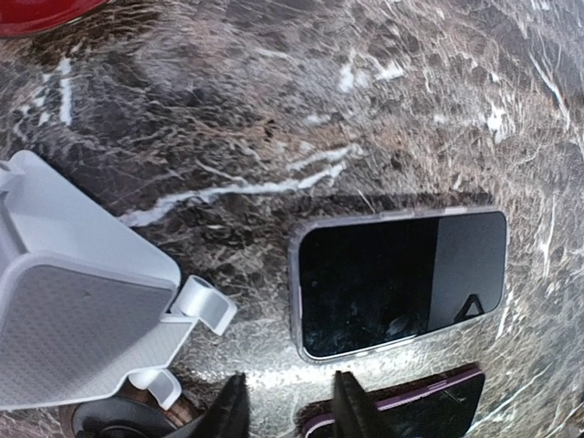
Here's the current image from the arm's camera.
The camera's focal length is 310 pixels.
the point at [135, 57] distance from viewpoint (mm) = 130
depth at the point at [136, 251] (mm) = 133
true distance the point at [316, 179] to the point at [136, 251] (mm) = 93
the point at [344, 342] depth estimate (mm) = 151
